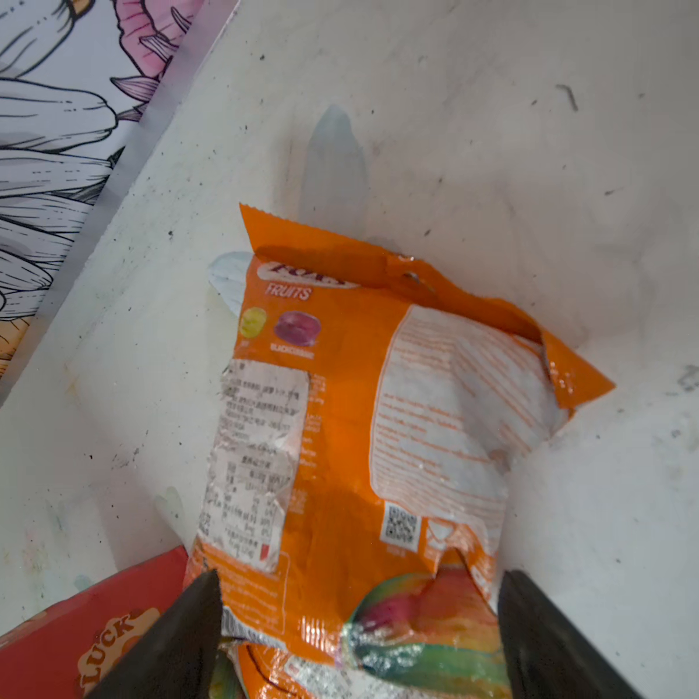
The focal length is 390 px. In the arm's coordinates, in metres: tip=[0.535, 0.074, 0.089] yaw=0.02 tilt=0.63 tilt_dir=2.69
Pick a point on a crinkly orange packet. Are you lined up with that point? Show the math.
Crinkly orange packet: pixel (396, 384)
Where the gripper would land, going straight down: (399, 542)
Error right in the picture ≈ -0.003 m
Error up in the picture ≈ 0.042 m
Picture right, in the arm's axes = (cos(yaw), sin(yaw)) = (cos(0.02), sin(0.02)) = (1.000, 0.020)
Picture up, in the arm's axes = (-sin(yaw), cos(yaw)) = (-0.020, 1.000)
Move = error right × picture right + error up × picture up = -0.003 × (1.000, 0.020) + 0.042 × (-0.020, 1.000) = (-0.004, 0.042) m
Goal = tip + move = (0.535, 0.074) + (-0.004, 0.042) = (0.531, 0.116) m
Length of the move = √((-0.004)² + 0.042²) = 0.042 m
Lined up (within 0.02 m)? 0.042 ≥ 0.02, so no
